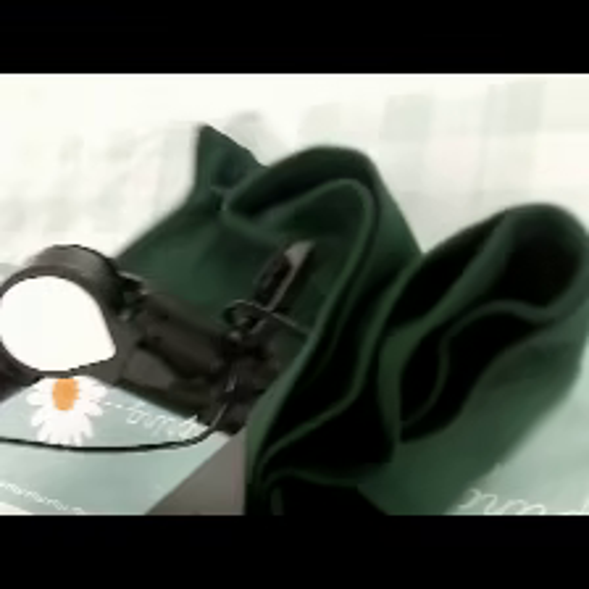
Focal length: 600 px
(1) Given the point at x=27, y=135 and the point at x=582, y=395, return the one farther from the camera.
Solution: The point at x=27, y=135
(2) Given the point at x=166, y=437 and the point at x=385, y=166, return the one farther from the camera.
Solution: The point at x=166, y=437
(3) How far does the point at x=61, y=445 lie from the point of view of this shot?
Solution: 0.638 m
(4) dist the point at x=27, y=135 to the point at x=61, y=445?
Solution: 0.382 m
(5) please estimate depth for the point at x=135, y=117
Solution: 0.643 m
